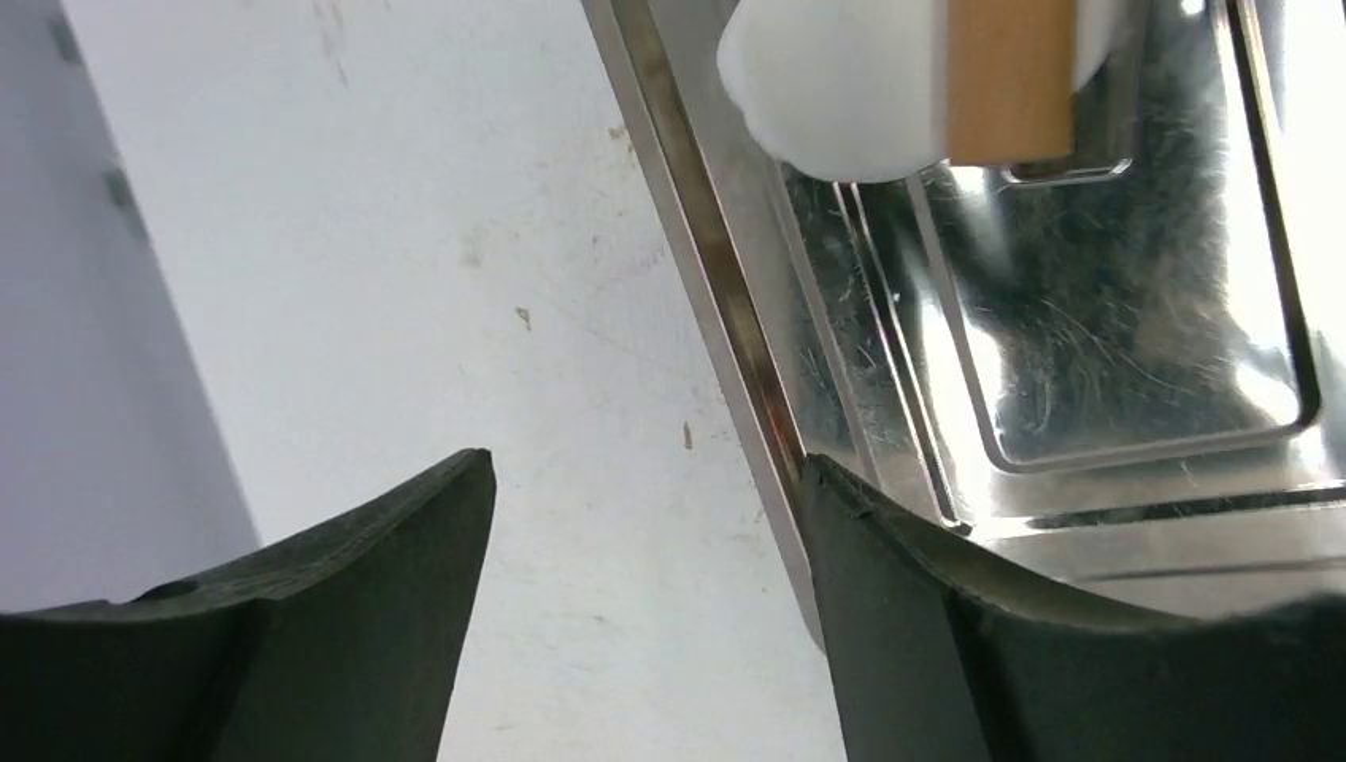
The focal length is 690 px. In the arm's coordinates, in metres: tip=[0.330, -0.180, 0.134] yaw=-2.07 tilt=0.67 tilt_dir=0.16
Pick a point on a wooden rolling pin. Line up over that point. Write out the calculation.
Wooden rolling pin: pixel (1011, 35)
Going straight down, the gripper lands at: (807, 325)
Offset right in the image ≈ 0.056 m
Offset up in the image ≈ 0.091 m
Image right, in the arm's axes = (cos(yaw), sin(yaw)) = (cos(-2.07), sin(-2.07)) = (-0.479, -0.878)
Image up, in the arm's axes = (-sin(yaw), cos(yaw)) = (0.878, -0.479)
Move = offset right × image right + offset up × image up = 0.056 × (-0.479, -0.878) + 0.091 × (0.878, -0.479) = (0.053, -0.093) m
Target = tip + move = (0.330, -0.180) + (0.053, -0.093) = (0.383, -0.273) m
Distance to move = √(0.053² + (-0.093)²) = 0.107 m
Already lined up (within 0.02 m)? 0.107 ≥ 0.02, so no
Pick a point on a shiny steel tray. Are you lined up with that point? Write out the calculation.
Shiny steel tray: pixel (1045, 337)
Going straight down, the gripper lands at: (807, 325)
Offset right in the image ≈ 0.079 m
Offset up in the image ≈ 0.006 m
Image right, in the arm's axes = (cos(yaw), sin(yaw)) = (cos(-2.07), sin(-2.07)) = (-0.479, -0.878)
Image up, in the arm's axes = (-sin(yaw), cos(yaw)) = (0.878, -0.479)
Move = offset right × image right + offset up × image up = 0.079 × (-0.479, -0.878) + 0.006 × (0.878, -0.479) = (-0.033, -0.072) m
Target = tip + move = (0.330, -0.180) + (-0.033, -0.072) = (0.297, -0.252) m
Distance to move = √((-0.033)² + (-0.072)²) = 0.079 m
Lined up (within 0.02 m)? 0.079 ≥ 0.02, so no
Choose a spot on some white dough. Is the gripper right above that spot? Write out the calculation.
White dough: pixel (829, 62)
Going straight down, the gripper lands at: (807, 325)
Offset right in the image ≈ 0.004 m
Offset up in the image ≈ 0.088 m
Image right, in the arm's axes = (cos(yaw), sin(yaw)) = (cos(-2.07), sin(-2.07)) = (-0.479, -0.878)
Image up, in the arm's axes = (-sin(yaw), cos(yaw)) = (0.878, -0.479)
Move = offset right × image right + offset up × image up = 0.004 × (-0.479, -0.878) + 0.088 × (0.878, -0.479) = (0.075, -0.046) m
Target = tip + move = (0.330, -0.180) + (0.075, -0.046) = (0.405, -0.226) m
Distance to move = √(0.075² + (-0.046)²) = 0.088 m
Lined up (within 0.02 m)? 0.088 ≥ 0.02, so no
